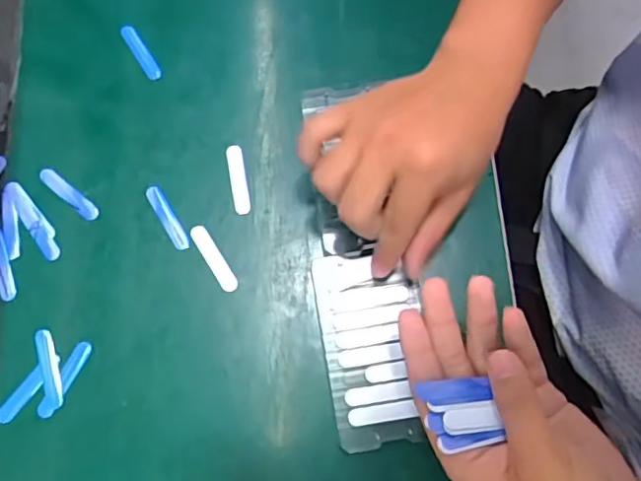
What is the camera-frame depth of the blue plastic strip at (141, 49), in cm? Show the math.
Edges: (124, 26), (158, 79)
Actual size across the view ≈ 4.8 cm
Size in pixels = √((158 - 124)² + (79 - 26)²) = 63 px
Focal length ≈ 570 px
Distance = focal length × actual size / size in pixels = 570 × 4.8 / 63 = 43.4 cm
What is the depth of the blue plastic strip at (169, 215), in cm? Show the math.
Edges: (149, 187), (186, 249)
Actual size across the view ≈ 5.0 cm
Size in pixels = √((186 - 149)² + (249 - 187)²) = 72 px
Distance = focal length × actual size / size in pixels = 570 × 5.0 / 72 = 39.6 cm
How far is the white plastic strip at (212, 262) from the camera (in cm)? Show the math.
Edges: (194, 226), (234, 291)
Actual size across the view ≈ 5.2 cm
Size in pixels = √((234 - 194)² + (291 - 226)²) = 76 px
Distance = focal length × actual size / size in pixels = 570 × 5.2 / 76 = 39.0 cm
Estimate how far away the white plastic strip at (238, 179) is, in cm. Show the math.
Edges: (232, 145), (244, 215)
Actual size across the view ≈ 5.0 cm
Size in pixels = √((244 - 232)² + (215 - 145)²) = 71 px
Distance = focal length × actual size / size in pixels = 570 × 5.0 / 71 = 40.1 cm
